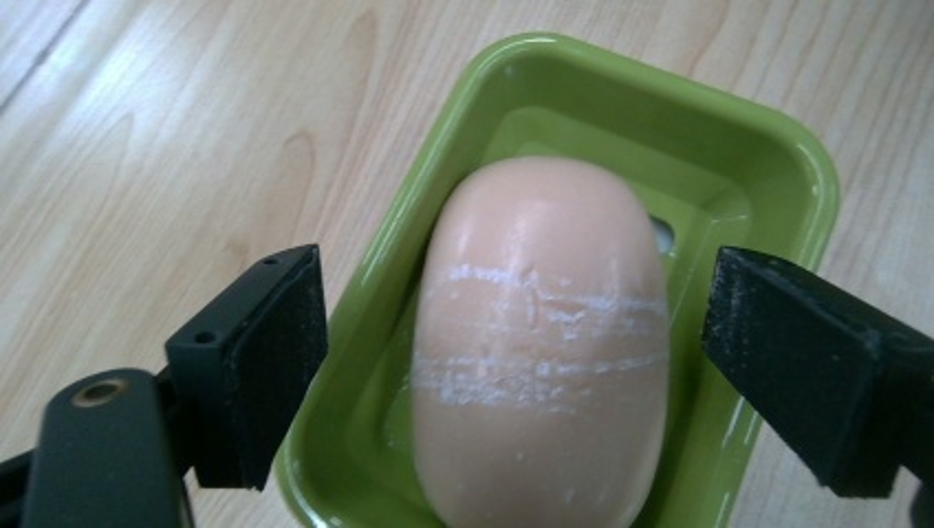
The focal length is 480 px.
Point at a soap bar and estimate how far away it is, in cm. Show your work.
Location: (540, 357)
Edges: (415, 342), (666, 342)
Span in pixels = 666 - 415 = 251 px
Real span ≈ 4.9 cm
Distance = focal length × real span / span in pixels = 480 × 4.9 / 251 = 9.4 cm
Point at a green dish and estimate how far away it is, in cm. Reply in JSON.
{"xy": [725, 168], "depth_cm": 12.2}
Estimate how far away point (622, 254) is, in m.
0.093
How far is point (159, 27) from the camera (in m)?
0.176
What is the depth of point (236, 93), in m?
0.167
